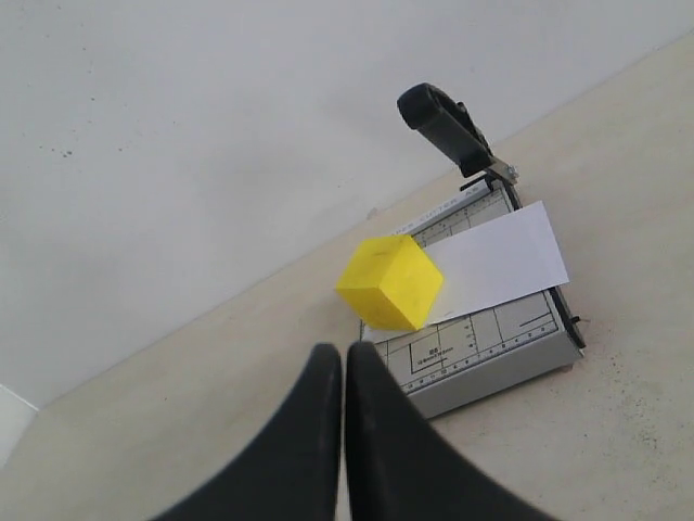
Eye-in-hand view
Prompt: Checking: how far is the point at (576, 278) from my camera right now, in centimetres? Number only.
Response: 44.6

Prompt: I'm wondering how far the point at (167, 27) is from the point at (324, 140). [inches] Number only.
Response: 8.8

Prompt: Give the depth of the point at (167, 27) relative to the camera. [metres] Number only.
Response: 0.615

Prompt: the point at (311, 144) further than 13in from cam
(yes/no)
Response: Yes

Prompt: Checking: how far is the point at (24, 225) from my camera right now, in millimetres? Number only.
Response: 788

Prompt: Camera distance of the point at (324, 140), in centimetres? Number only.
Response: 68.7

